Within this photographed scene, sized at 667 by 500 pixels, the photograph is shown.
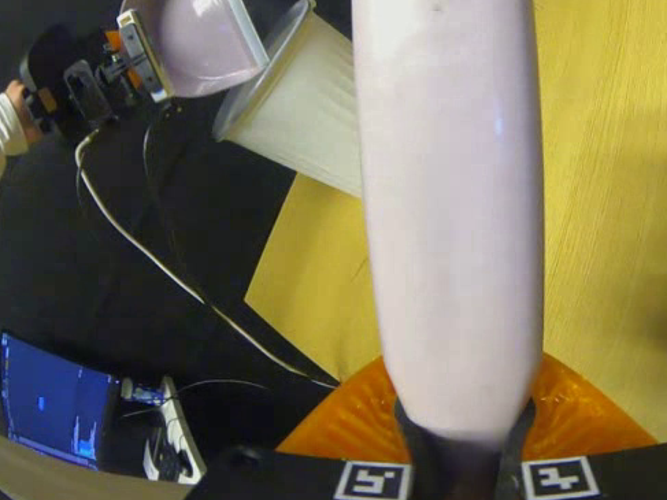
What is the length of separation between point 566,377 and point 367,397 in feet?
0.177

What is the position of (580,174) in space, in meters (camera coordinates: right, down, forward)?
(0.228, -0.074, 0.354)

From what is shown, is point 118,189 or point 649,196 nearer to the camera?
point 649,196

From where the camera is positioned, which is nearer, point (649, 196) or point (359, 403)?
point (359, 403)

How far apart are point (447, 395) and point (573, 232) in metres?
0.317

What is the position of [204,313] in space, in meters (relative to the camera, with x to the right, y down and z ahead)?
(-0.438, 0.250, 1.424)

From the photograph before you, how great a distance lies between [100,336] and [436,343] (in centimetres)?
156.3

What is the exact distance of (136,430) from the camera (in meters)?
1.445

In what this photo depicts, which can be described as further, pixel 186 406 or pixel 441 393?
pixel 186 406

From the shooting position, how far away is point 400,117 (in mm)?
81

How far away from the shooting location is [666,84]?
11.19 inches

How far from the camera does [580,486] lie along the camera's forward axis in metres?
0.059

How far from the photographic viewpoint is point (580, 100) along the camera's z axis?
37.1 cm

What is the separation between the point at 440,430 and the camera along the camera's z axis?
0.326 ft

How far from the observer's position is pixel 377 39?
0.258 feet

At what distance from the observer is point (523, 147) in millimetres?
78

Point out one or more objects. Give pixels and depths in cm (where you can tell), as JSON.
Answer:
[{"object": "lit screen", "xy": [45, 411]}, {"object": "garbage bin", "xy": [299, 106], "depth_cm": 45.0}, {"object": "broom", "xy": [449, 154], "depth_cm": 7.9}, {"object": "dustpan", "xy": [196, 19]}]
